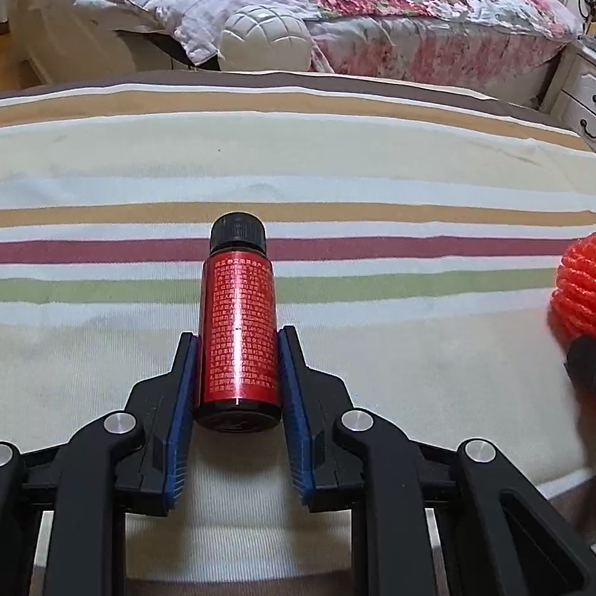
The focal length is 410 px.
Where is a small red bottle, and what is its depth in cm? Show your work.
Position in the image: (236, 329)
Endpoints: (200, 322), (275, 322)
Size in the image = 275 - 200 = 75 px
True size ≈ 2.1 cm
Distance from the camera = focal length * true size / size in the image = 410 * 2.1 / 75 = 11.5 cm
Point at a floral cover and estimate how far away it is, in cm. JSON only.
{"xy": [388, 2], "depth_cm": 50.6}
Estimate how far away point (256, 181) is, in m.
0.189
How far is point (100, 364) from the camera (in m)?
0.126
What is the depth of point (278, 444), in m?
0.113
